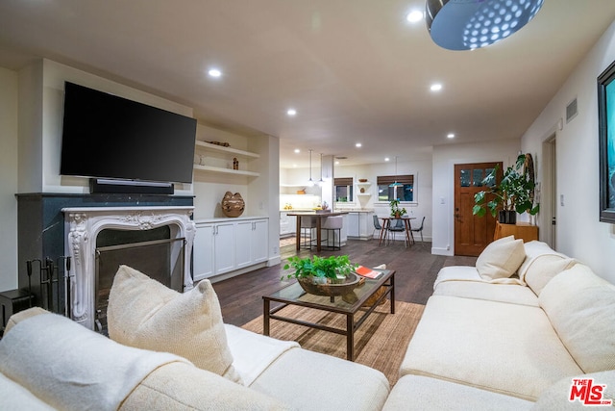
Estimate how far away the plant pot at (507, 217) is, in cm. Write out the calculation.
Edge pixels: (498, 216), (516, 216)
Actual span ≈ 26.7 cm
Span in pixels = 516 - 498 = 18 px
Focal length ≈ 300 px
Depth = focal length · actual span / span in pixels = 300 · 26.7 / 18 = 445.0 cm
